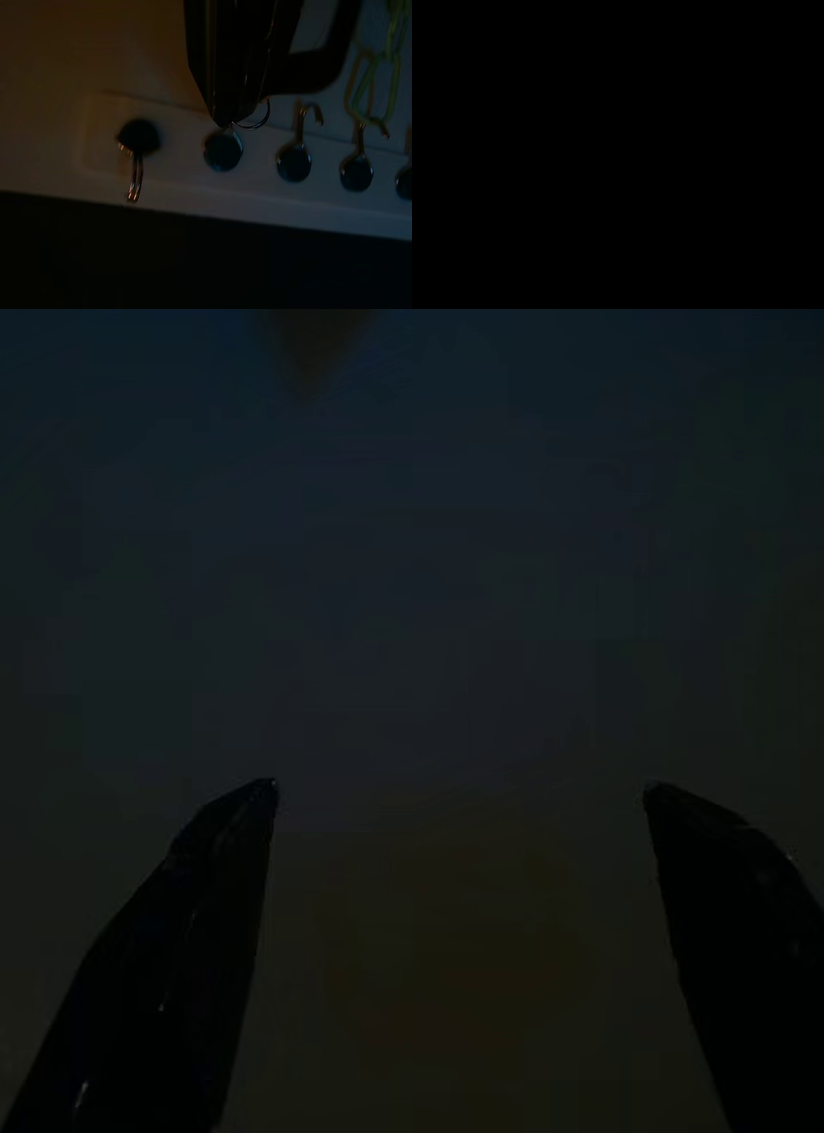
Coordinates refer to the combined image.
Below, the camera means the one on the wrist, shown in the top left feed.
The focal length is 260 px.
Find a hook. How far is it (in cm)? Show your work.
Pixel: (223, 149)
Edges: (204, 159), (241, 141)
Span in the image = sqrt((241 - 204)^2 + (159 - 141)^2) = 41 px
True span: about 2.3 cm
Distance = focal length * true span / span in the image = 260 * 2.3 / 41 = 14.6 cm
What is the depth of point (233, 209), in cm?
16.2
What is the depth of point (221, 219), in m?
0.163
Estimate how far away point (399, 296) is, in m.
0.197
